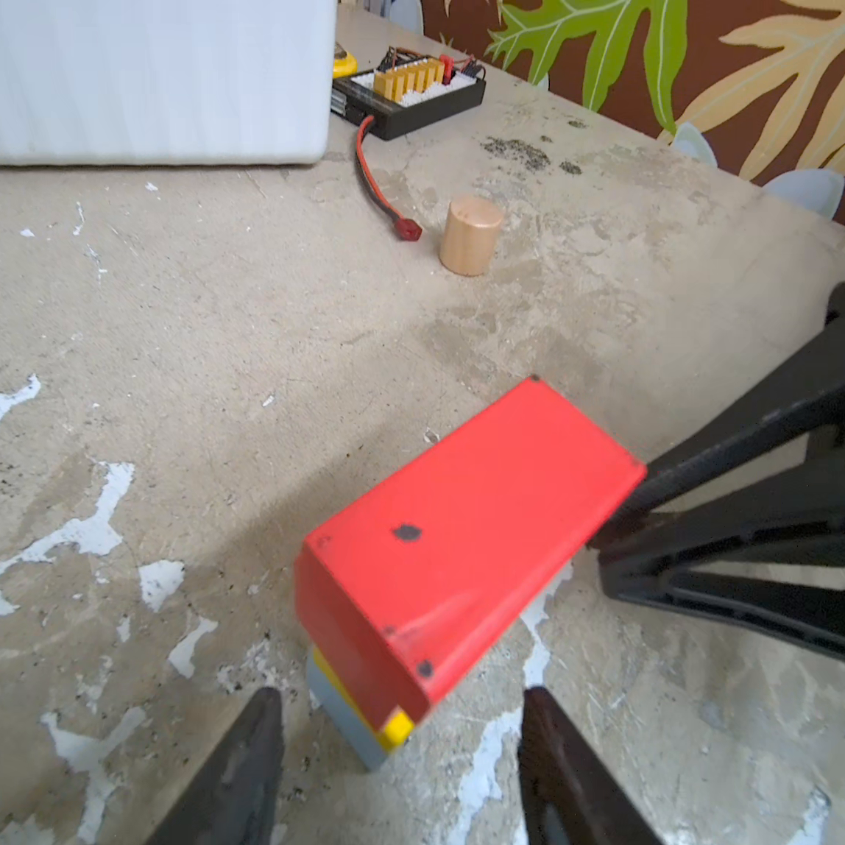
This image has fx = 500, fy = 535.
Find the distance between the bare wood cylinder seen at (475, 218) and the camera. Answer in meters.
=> 0.264 meters
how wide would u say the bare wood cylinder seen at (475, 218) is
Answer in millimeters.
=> 29 millimeters
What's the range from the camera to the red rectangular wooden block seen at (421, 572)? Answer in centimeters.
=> 7.5 centimeters
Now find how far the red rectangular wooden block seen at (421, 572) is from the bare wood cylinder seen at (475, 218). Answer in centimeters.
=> 23.0 centimeters
